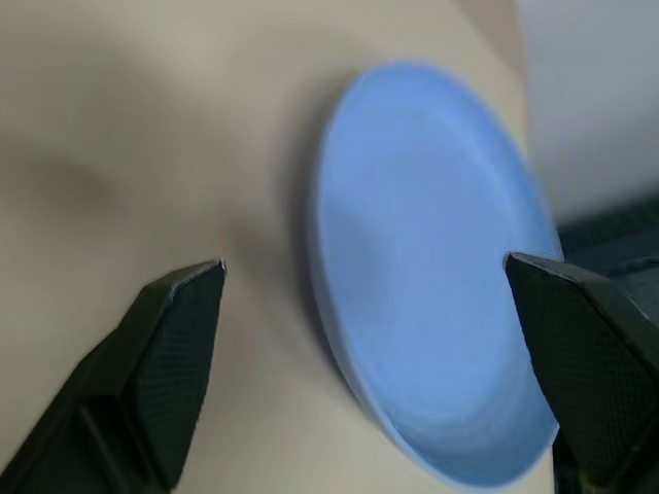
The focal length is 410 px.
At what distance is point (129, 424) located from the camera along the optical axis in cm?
6.0

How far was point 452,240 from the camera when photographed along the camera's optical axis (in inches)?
8.88

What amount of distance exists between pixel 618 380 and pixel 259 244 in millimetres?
112

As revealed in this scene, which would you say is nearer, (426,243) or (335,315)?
(335,315)

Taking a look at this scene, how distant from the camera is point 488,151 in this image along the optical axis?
0.870 ft

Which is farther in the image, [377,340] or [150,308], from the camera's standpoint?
[377,340]

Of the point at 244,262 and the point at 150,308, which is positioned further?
the point at 244,262

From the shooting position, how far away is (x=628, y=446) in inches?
2.48

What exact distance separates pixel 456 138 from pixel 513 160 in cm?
5.0

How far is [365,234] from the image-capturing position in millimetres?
181

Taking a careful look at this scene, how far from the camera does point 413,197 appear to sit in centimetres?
21.1

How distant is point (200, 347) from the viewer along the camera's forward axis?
84mm

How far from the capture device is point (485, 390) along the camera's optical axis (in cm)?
20.9

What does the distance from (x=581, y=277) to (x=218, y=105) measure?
13.4cm

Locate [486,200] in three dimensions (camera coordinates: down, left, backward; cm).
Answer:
(-3.0, -10.4, -25.9)

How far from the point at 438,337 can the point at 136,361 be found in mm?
163

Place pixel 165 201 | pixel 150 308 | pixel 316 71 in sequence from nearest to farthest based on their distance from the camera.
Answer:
1. pixel 150 308
2. pixel 165 201
3. pixel 316 71

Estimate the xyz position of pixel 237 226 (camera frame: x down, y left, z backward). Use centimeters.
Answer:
(-0.7, 3.1, -14.5)

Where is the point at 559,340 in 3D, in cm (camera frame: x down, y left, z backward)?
(1.9, -4.7, -8.0)

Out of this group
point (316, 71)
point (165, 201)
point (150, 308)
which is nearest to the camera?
point (150, 308)

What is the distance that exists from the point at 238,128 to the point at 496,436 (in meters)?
0.186

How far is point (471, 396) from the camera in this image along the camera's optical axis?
7.92 inches
